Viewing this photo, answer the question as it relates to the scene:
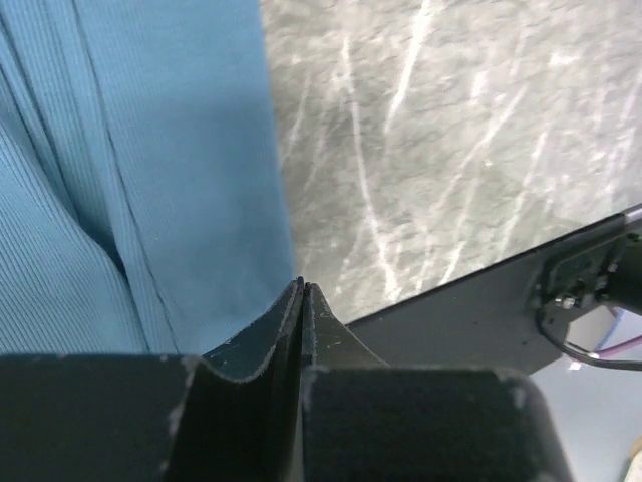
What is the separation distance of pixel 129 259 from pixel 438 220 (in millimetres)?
171

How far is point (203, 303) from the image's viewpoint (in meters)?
0.17

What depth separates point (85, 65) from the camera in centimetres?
13.3

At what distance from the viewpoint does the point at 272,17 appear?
0.16 meters

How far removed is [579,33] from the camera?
247 mm

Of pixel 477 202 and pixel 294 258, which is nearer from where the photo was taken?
pixel 294 258

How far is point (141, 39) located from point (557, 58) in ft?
0.79

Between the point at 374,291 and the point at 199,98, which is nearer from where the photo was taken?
the point at 199,98

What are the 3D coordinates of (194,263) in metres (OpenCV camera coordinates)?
(-0.054, 0.009, 0.169)

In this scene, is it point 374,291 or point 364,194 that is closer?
point 364,194

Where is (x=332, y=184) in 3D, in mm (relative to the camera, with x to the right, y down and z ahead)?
(6, -29, 195)

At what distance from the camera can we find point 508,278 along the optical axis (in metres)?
0.29

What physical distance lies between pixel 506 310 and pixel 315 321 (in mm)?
250

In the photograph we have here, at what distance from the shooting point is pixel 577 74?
0.849ft

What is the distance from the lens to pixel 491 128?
0.24 meters

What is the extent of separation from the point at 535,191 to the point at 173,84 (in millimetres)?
245

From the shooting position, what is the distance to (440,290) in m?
0.26

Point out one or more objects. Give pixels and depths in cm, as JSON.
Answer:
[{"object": "teal cloth", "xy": [150, 180], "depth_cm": 15.3}, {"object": "black rail", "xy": [471, 321], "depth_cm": 28.4}]
